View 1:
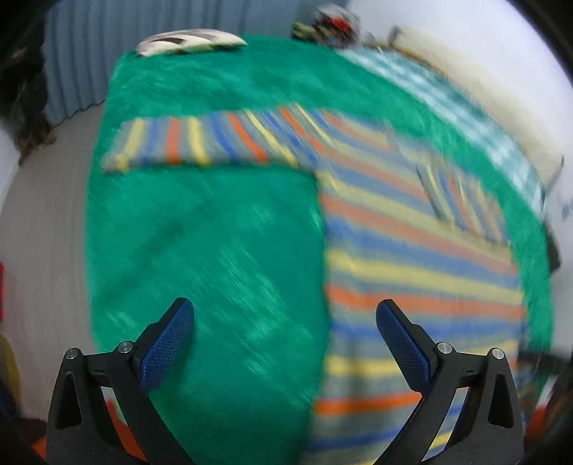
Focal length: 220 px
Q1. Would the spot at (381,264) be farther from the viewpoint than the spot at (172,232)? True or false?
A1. true

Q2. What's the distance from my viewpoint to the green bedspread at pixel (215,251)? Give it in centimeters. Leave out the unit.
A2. 14.4

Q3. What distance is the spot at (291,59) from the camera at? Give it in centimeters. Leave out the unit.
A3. 54.2

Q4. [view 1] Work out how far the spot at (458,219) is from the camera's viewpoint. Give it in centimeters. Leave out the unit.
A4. 23.9

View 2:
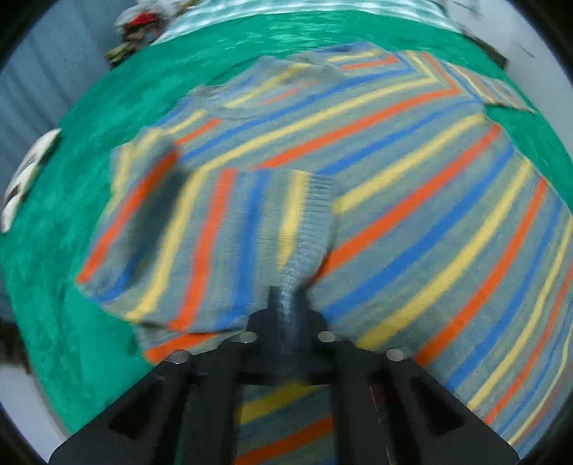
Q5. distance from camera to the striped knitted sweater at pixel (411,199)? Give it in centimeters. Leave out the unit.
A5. 11.8

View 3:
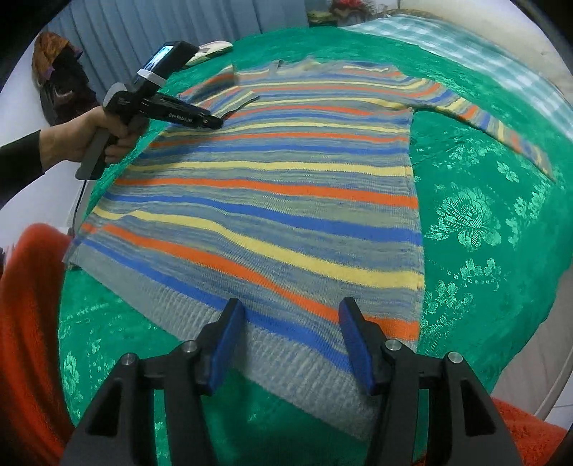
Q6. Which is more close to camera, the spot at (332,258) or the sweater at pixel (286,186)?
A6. spot at (332,258)

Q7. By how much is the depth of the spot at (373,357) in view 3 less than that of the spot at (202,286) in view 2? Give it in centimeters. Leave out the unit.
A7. 4.9

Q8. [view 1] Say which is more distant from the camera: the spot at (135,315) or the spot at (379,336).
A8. spot at (379,336)

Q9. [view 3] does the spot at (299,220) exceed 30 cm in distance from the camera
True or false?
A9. false

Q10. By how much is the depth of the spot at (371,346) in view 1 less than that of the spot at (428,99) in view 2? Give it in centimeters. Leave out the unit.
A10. 2.3

